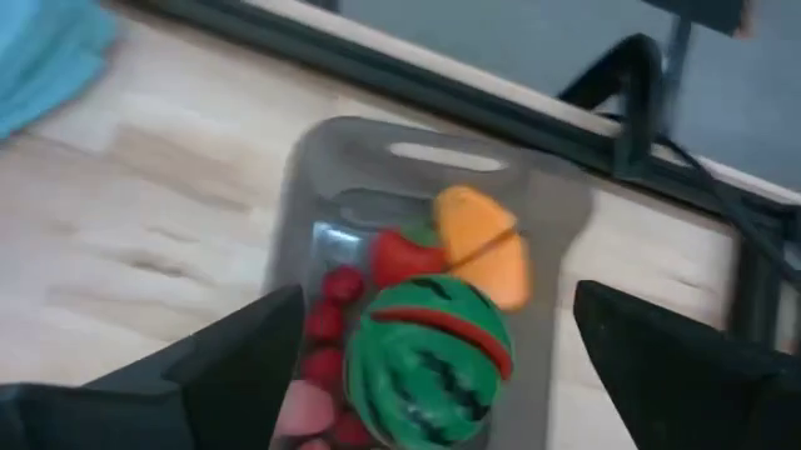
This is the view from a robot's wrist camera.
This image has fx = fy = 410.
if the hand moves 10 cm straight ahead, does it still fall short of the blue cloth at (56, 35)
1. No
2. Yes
2. Yes
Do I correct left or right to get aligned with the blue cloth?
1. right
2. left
2. left
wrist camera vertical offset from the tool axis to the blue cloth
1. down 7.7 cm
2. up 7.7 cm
2. up 7.7 cm
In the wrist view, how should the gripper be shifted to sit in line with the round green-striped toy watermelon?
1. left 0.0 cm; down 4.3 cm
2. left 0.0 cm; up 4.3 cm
1. left 0.0 cm; down 4.3 cm
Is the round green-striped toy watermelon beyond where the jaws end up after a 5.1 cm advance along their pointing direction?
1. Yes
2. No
2. No
